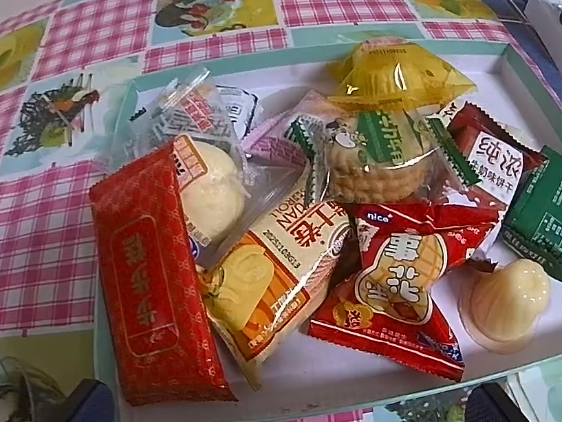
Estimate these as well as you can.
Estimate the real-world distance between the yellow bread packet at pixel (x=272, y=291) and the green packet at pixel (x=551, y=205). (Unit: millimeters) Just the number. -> 159
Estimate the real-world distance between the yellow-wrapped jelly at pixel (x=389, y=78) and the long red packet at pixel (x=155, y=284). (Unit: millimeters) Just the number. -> 154
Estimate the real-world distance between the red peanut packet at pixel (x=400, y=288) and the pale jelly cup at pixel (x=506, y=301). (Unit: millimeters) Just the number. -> 59
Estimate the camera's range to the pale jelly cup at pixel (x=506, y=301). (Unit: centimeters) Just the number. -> 17.6
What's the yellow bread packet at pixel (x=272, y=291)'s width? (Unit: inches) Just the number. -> 1.8
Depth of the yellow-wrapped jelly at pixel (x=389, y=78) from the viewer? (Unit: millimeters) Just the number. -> 201
